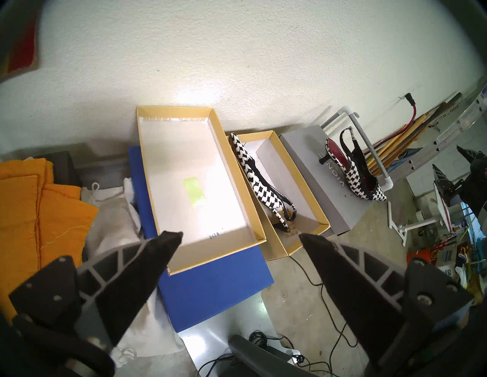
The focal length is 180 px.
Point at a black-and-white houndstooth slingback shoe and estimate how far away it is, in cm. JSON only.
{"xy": [273, 199], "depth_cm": 38.9}
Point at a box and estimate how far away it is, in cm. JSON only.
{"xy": [198, 193], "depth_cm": 31.1}
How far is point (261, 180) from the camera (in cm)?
37.6
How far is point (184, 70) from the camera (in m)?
0.276
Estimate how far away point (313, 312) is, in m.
1.374
